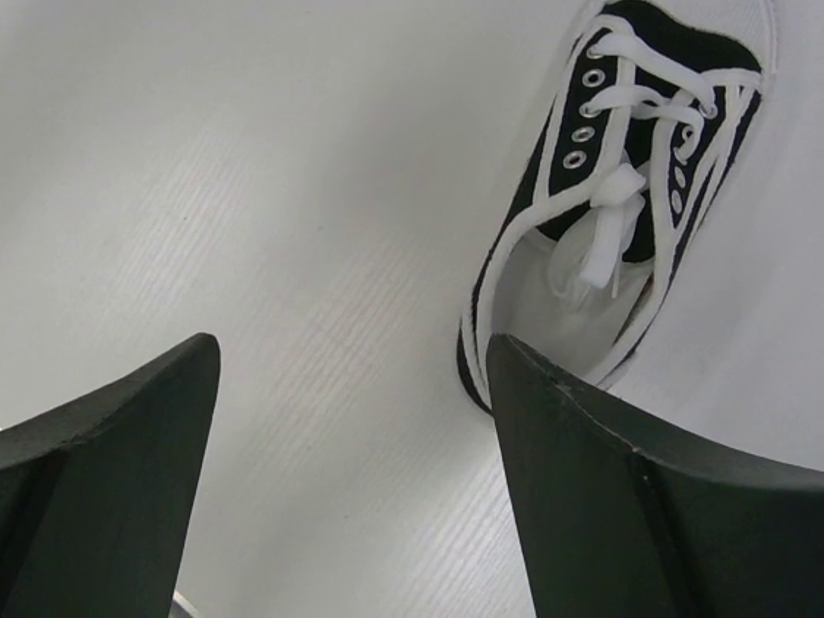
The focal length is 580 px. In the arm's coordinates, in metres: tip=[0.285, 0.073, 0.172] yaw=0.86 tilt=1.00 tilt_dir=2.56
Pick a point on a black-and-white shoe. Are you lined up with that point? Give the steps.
Black-and-white shoe: pixel (663, 68)
Where the gripper would land, going straight down: (411, 342)
Gap right in the picture ≈ 0.111 m
Gap up in the picture ≈ 0.113 m
Picture right, in the arm's axes = (cos(yaw), sin(yaw)) = (cos(0.86), sin(0.86)) = (0.652, 0.758)
Picture up, in the arm's axes = (-sin(yaw), cos(yaw)) = (-0.758, 0.652)
Move = gap right × picture right + gap up × picture up = 0.111 × (0.652, 0.758) + 0.113 × (-0.758, 0.652) = (-0.013, 0.158) m
Goal = tip + move = (0.285, 0.073) + (-0.013, 0.158) = (0.272, 0.231) m
Length of the move = √((-0.013)² + 0.158²) = 0.159 m
Lined up (within 0.02 m)? 0.159 ≥ 0.02, so no
